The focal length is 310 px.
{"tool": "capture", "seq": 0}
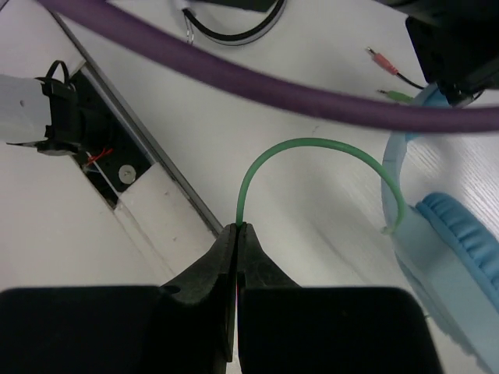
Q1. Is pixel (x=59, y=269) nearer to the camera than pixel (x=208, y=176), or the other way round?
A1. Out of pixel (x=208, y=176) and pixel (x=59, y=269), closest to the camera is pixel (x=208, y=176).

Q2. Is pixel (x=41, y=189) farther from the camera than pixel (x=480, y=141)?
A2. yes

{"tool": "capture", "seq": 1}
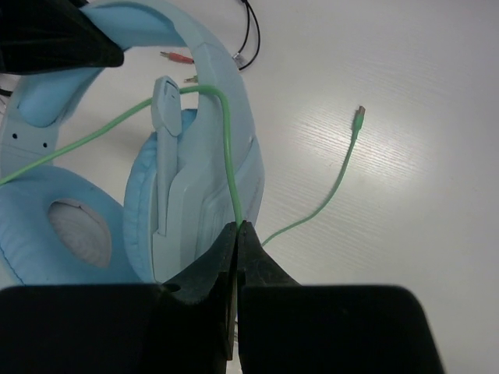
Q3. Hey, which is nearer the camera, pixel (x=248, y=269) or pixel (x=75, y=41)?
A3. Between pixel (x=75, y=41) and pixel (x=248, y=269), the nearer to the camera turns out to be pixel (x=248, y=269).

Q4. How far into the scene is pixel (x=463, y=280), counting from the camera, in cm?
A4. The estimated depth of pixel (x=463, y=280) from the camera is 39cm.

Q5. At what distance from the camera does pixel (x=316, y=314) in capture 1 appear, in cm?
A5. Pixel (x=316, y=314) in capture 1 sits 3cm from the camera.

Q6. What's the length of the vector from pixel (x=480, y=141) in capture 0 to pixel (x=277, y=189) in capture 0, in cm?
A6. The actual distance between pixel (x=480, y=141) in capture 0 and pixel (x=277, y=189) in capture 0 is close to 25cm.

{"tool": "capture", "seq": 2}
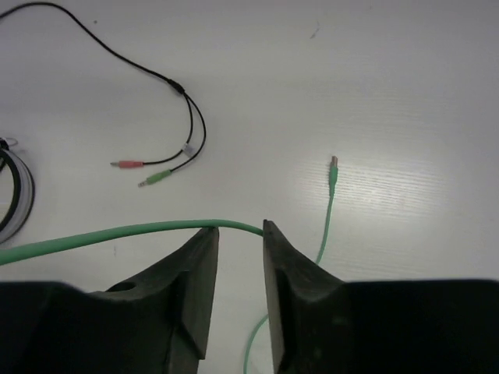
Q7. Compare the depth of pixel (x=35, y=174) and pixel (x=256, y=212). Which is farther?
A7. Seen from the camera, of pixel (x=35, y=174) and pixel (x=256, y=212) the further one is pixel (x=35, y=174).

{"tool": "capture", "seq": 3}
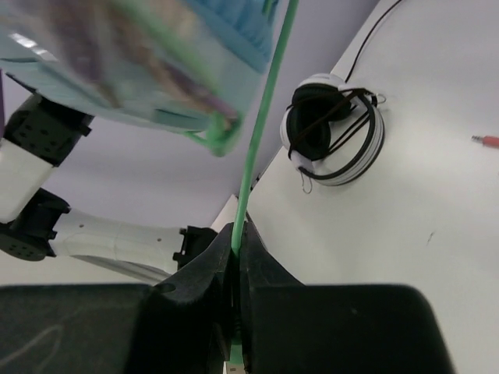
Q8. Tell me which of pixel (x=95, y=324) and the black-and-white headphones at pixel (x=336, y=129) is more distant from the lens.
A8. Looking at pixel (x=95, y=324) and the black-and-white headphones at pixel (x=336, y=129), the one further back is the black-and-white headphones at pixel (x=336, y=129).

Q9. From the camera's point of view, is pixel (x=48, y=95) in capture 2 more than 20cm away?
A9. yes

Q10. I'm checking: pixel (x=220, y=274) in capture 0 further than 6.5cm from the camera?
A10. yes

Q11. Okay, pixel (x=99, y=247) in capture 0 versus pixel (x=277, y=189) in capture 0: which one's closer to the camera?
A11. Of pixel (x=99, y=247) in capture 0 and pixel (x=277, y=189) in capture 0, nearest the camera position is pixel (x=277, y=189) in capture 0.

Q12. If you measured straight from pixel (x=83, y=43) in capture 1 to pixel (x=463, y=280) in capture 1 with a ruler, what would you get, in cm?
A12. The actual distance between pixel (x=83, y=43) in capture 1 and pixel (x=463, y=280) in capture 1 is close to 48cm.

